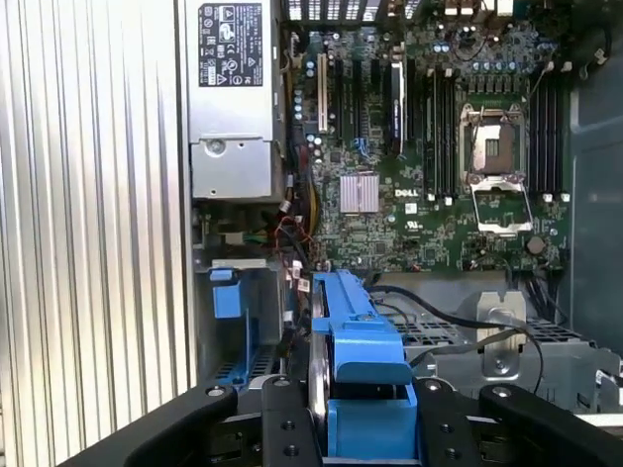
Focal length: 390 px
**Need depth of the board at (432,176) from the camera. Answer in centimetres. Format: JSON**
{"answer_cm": 46}

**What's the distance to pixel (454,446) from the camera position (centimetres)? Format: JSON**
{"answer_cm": 8}

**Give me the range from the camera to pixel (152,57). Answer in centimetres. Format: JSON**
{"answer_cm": 49}

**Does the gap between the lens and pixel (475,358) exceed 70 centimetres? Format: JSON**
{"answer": false}

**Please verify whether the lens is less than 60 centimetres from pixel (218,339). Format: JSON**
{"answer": true}

